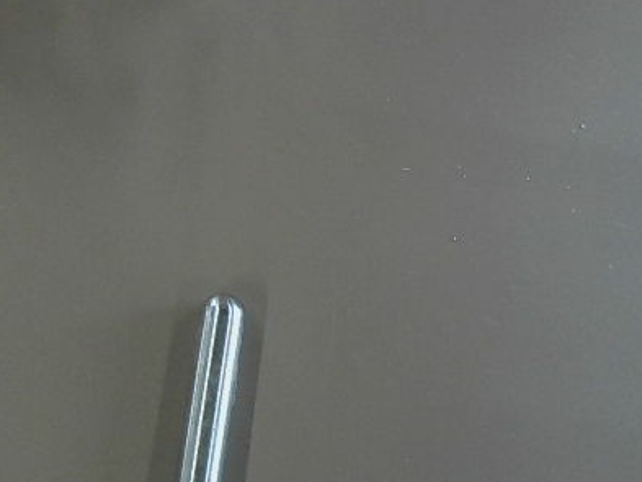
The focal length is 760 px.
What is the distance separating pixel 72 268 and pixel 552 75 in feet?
0.980

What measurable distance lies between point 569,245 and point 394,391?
0.136 metres

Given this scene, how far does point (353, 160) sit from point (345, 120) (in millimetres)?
24

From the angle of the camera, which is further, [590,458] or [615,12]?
[615,12]

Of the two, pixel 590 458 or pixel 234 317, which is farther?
pixel 590 458

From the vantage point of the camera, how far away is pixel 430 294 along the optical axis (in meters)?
0.432

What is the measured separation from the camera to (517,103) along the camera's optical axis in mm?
452

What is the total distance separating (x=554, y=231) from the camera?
17.50 inches

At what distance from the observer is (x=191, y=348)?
415 millimetres

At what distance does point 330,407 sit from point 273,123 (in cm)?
16.3

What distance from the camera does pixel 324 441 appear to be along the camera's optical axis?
16.37 inches

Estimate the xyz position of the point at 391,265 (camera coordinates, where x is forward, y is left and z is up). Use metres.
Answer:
(0.432, -0.040, -0.014)

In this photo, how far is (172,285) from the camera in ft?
1.371

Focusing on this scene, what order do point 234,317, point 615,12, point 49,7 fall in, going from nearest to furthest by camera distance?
point 234,317 < point 49,7 < point 615,12

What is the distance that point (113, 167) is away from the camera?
42.2cm

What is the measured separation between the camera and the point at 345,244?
431mm

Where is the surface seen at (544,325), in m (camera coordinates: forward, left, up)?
(0.437, -0.131, -0.050)

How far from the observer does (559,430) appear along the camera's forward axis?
1.411 feet

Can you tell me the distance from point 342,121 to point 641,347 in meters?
0.222

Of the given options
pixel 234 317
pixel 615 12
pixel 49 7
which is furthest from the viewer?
pixel 615 12

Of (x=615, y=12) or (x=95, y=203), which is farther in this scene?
(x=615, y=12)

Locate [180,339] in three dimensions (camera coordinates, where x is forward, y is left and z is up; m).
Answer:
(0.415, 0.075, -0.053)

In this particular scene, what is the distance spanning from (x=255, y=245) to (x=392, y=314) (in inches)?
3.39
